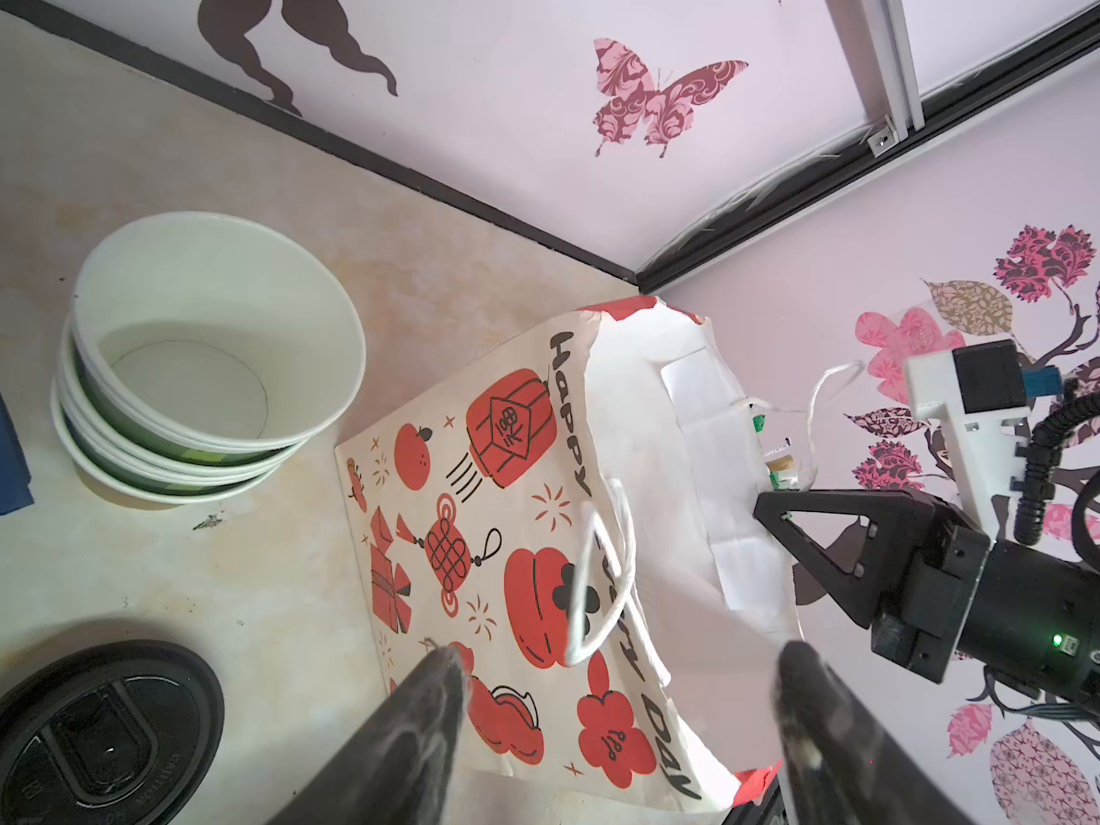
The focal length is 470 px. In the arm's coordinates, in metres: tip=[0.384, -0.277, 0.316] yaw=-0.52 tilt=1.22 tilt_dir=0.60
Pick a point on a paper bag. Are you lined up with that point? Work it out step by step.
Paper bag: pixel (510, 543)
Going straight down, the gripper lands at: (205, 701)
Offset right in the picture ≈ 0.058 m
Offset up in the picture ≈ 0.059 m
Picture right, in the arm's axes = (cos(yaw), sin(yaw)) = (cos(-0.52), sin(-0.52)) = (0.868, -0.497)
Picture up, in the arm's axes = (-sin(yaw), cos(yaw)) = (0.497, 0.868)
Move = offset right × picture right + offset up × picture up = 0.058 × (0.868, -0.497) + 0.059 × (0.497, 0.868) = (0.080, 0.022) m
Target = tip + move = (0.384, -0.277) + (0.080, 0.022) = (0.464, -0.255) m
Length of the move = √(0.080² + 0.022²) = 0.083 m
Lined up (within 0.02 m)? 0.083 ≥ 0.02, so no
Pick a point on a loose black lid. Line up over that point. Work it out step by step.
Loose black lid: pixel (84, 741)
Going straight down, the gripper lands at: (205, 701)
Offset right in the picture ≈ -0.040 m
Offset up in the picture ≈ -0.013 m
Picture right, in the arm's axes = (cos(yaw), sin(yaw)) = (cos(-0.52), sin(-0.52)) = (0.868, -0.497)
Picture up, in the arm's axes = (-sin(yaw), cos(yaw)) = (0.497, 0.868)
Move = offset right × picture right + offset up × picture up = -0.040 × (0.868, -0.497) + (-0.013) × (0.497, 0.868) = (-0.041, 0.009) m
Target = tip + move = (0.384, -0.277) + (-0.041, 0.009) = (0.343, -0.268) m
Length of the move = √((-0.041)² + 0.009²) = 0.042 m
Lined up to begin with (within 0.02 m)? 0.042 ≥ 0.02, so no
